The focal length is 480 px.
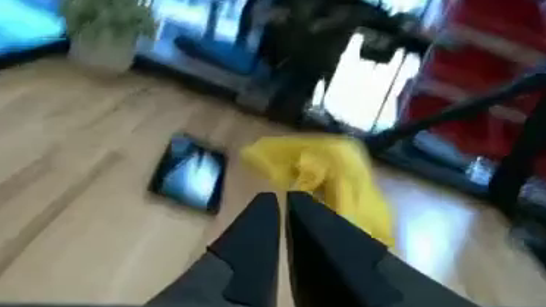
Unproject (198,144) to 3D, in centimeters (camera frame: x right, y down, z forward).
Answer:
(-9.8, -1.2, 61.6)

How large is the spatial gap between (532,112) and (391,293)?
2.650ft

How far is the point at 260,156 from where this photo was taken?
2.072ft

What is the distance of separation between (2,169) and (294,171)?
0.328 metres

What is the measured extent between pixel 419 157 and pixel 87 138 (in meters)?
0.566

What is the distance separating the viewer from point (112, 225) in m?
0.419

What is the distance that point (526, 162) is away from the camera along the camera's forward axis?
2.580 feet

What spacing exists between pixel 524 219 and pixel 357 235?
0.843m

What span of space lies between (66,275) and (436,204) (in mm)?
559

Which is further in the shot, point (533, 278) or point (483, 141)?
point (483, 141)

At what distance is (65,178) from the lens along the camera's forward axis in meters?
0.457

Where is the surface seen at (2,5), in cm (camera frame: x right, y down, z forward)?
(-222.9, -121.8, 367.3)

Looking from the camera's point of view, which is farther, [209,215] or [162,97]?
[162,97]

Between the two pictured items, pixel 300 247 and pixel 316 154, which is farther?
pixel 316 154

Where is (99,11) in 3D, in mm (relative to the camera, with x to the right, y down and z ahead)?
(-250, -204, 654)

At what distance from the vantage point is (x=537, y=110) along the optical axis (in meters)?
0.757

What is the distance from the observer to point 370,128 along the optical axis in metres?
0.840

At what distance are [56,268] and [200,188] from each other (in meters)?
0.195

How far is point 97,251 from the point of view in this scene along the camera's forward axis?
0.380 metres

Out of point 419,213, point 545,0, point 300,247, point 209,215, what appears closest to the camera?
point 300,247

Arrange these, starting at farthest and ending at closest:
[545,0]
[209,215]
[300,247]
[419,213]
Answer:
[545,0]
[419,213]
[209,215]
[300,247]

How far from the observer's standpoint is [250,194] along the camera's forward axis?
55.4cm

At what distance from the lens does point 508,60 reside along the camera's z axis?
1.049 metres
